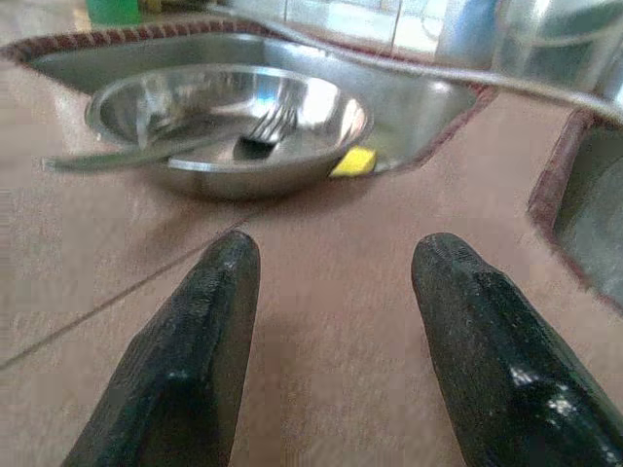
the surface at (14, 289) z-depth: 12.8 cm
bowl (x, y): (230, 121)
